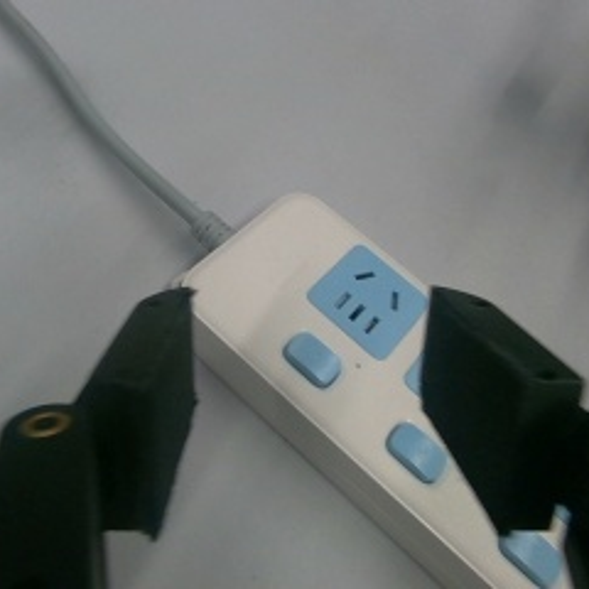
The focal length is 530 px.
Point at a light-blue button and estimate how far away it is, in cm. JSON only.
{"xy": [310, 357], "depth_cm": 17.0}
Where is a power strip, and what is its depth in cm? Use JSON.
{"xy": [310, 307], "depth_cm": 18.1}
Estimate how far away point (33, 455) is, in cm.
6.2
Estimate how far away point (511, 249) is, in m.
0.253
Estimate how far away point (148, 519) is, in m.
0.074
